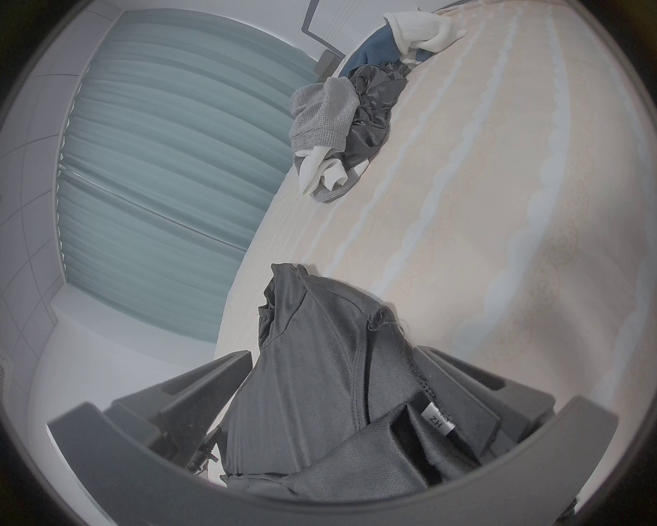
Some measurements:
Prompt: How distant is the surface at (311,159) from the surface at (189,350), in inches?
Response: 109.6

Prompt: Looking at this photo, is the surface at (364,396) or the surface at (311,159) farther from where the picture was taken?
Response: surface at (311,159)

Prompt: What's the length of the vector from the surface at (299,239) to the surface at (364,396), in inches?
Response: 11.4

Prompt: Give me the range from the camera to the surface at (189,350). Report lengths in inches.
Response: 73.0

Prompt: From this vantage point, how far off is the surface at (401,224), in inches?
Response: 5.8

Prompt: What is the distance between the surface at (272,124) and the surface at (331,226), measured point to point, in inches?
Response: 53.5

